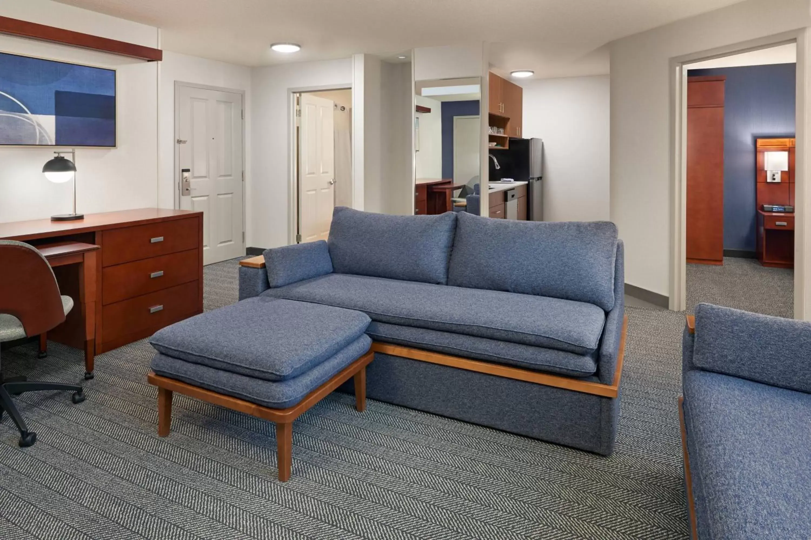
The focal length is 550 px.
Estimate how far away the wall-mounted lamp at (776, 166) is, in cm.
601.2
